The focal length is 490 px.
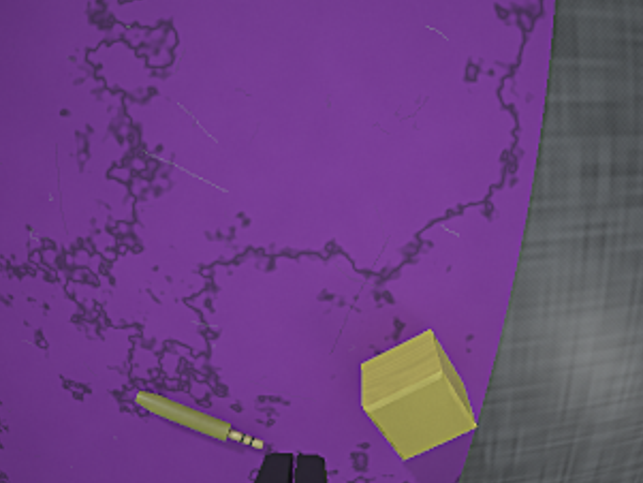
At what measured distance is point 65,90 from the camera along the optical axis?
0.133 metres

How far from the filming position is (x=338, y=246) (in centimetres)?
14.5

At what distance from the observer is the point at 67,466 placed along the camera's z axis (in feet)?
0.622

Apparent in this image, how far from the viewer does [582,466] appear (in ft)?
0.579

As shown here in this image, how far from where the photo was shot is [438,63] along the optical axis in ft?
0.412

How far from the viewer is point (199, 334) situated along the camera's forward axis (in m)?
0.159

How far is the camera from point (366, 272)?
5.82 inches

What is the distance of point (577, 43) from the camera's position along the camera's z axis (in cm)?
12.2
